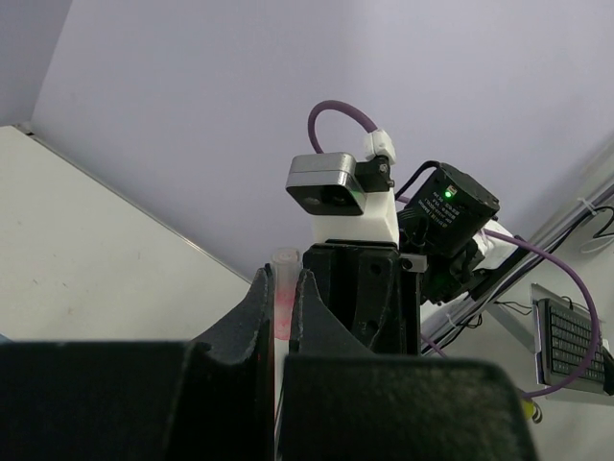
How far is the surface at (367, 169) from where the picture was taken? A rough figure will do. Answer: roughly 0.23 meters
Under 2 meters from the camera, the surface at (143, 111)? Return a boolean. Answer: true
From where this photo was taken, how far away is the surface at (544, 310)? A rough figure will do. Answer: roughly 0.65 meters
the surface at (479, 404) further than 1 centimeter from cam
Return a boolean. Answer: true
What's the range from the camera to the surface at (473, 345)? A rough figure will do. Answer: roughly 0.90 meters
